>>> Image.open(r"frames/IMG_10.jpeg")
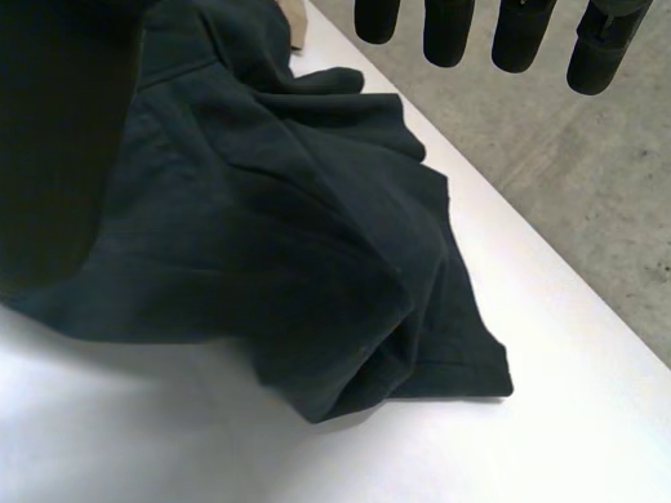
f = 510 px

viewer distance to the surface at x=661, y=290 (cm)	57
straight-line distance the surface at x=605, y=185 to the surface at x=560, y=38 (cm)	19
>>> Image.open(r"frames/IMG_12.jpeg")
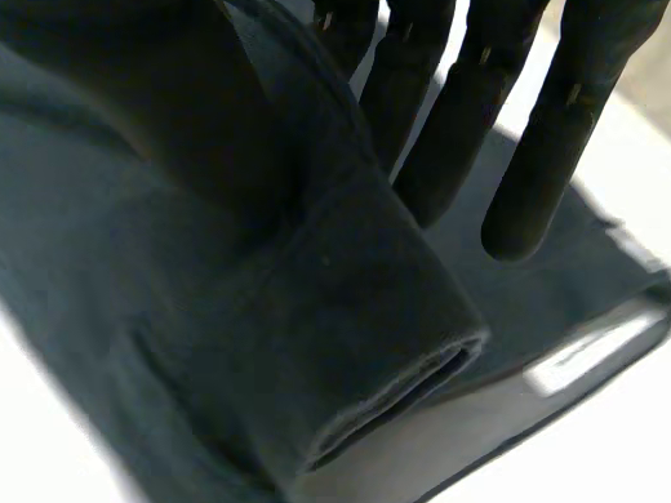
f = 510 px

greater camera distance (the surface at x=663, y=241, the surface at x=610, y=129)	surface at x=610, y=129
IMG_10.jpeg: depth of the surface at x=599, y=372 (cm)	46
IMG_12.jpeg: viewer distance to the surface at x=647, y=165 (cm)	55
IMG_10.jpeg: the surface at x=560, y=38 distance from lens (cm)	61
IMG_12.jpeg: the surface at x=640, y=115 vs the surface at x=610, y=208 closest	surface at x=610, y=208
